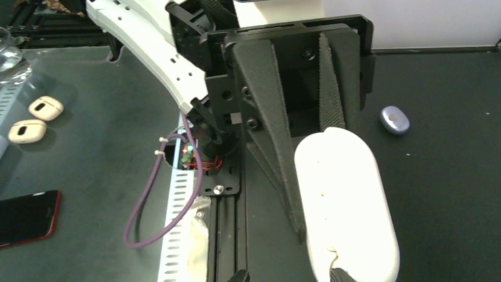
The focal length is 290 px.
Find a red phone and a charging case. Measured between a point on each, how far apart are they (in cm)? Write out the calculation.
Red phone: pixel (26, 217), depth ≈ 45.5 cm
Charging case: pixel (46, 108), depth ≈ 56.0 cm
Difference in the image plane ≈ 18.3 cm
Depth difference = 56.0 - 45.5 = 10.5 cm
Straight-line distance = sqrt(difference in the image plane^2 + depth difference^2) = sqrt(18.3^2 + 10.5^2) = 21.1 cm
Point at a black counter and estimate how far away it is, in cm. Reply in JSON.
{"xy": [473, 180], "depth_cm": 52.9}
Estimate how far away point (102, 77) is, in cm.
64.0
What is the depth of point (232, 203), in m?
0.488
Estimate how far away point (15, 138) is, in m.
0.523
